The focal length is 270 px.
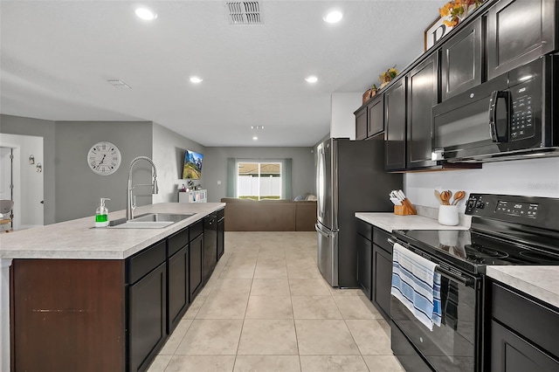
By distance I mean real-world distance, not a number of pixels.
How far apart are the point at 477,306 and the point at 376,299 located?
1.43 metres

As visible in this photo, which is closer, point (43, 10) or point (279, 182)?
point (43, 10)

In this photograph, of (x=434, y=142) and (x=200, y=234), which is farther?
(x=200, y=234)

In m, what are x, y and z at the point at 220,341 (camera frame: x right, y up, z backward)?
(-0.46, -1.21, -2.06)

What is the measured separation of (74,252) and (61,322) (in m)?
0.39

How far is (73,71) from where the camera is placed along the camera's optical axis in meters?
3.13

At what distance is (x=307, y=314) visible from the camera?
2488 millimetres

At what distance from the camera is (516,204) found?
5.17ft

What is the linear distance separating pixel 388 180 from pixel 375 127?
0.65m

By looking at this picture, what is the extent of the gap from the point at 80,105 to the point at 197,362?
15.5 feet

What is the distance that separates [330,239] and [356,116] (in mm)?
1810

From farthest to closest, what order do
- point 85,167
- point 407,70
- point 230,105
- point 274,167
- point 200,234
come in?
point 274,167 > point 85,167 > point 230,105 > point 200,234 > point 407,70

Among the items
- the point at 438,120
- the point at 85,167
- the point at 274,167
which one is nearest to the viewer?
the point at 438,120

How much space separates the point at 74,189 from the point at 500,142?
713 centimetres

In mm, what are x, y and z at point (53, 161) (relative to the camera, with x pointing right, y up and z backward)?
(-4873, 518, -5723)

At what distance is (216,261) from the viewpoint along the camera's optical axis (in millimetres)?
3791

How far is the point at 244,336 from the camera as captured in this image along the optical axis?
6.98ft

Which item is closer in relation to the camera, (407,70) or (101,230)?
(101,230)

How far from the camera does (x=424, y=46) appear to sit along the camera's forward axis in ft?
8.04

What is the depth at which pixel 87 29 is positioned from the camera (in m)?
2.26

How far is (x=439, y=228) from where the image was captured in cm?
202

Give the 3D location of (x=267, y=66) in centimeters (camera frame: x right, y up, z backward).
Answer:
(-13, 134, -298)

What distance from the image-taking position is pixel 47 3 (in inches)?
76.9
